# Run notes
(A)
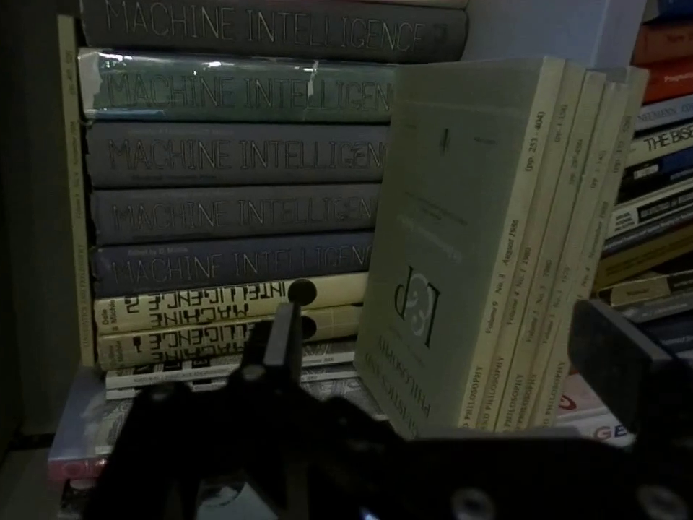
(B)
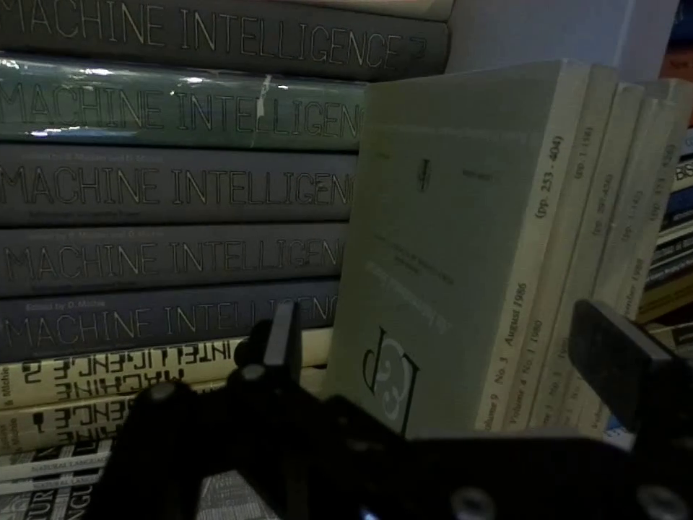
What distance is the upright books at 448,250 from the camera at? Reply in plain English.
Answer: 0.199 m from the camera.
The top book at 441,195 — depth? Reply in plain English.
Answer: That's 0.207 m.
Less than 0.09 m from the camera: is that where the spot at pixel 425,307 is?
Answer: no
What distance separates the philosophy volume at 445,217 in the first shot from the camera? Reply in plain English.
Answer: Its depth is about 0.280 m.
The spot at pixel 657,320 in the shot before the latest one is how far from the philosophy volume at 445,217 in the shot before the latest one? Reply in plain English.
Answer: That's roughly 0.383 m.
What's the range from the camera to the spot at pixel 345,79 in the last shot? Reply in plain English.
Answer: Somewhere near 0.297 m.
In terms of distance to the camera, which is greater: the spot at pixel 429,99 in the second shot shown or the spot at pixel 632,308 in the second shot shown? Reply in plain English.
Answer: The spot at pixel 429,99 in the second shot shown.
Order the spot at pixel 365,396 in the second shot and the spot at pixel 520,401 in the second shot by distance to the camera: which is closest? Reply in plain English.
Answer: That would be the spot at pixel 520,401 in the second shot.
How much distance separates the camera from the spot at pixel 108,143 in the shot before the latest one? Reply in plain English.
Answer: 0.317 m, roughly.
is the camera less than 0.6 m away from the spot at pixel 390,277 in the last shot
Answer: yes
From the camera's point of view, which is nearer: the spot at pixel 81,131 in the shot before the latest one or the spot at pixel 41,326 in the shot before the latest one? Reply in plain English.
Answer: The spot at pixel 81,131 in the shot before the latest one is in front.
